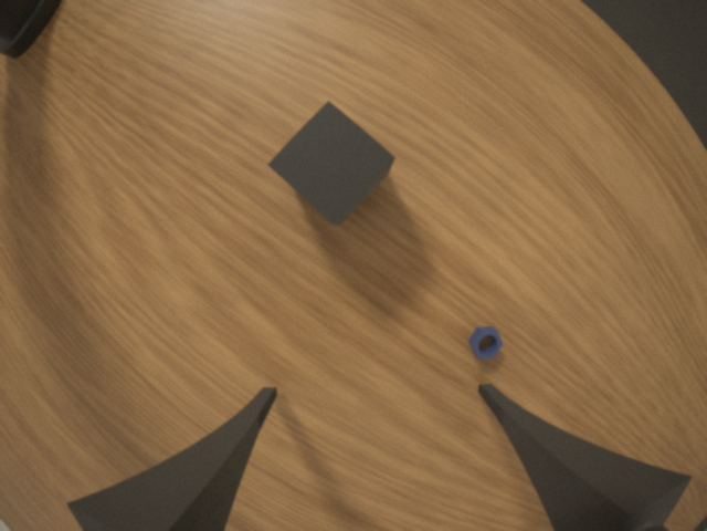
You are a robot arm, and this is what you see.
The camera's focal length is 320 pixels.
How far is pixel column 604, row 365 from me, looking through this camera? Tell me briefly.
0.134 m.

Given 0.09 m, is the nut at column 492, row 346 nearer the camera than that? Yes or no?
No.

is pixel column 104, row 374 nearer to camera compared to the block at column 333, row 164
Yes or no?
No.

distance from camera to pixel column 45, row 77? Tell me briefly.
About 0.127 m.

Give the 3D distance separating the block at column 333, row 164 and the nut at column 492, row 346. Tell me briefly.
About 0.102 m, straight-line.

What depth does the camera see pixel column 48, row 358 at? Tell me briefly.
0.148 m from the camera.

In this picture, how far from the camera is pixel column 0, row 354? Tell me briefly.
I'd say 0.153 m.

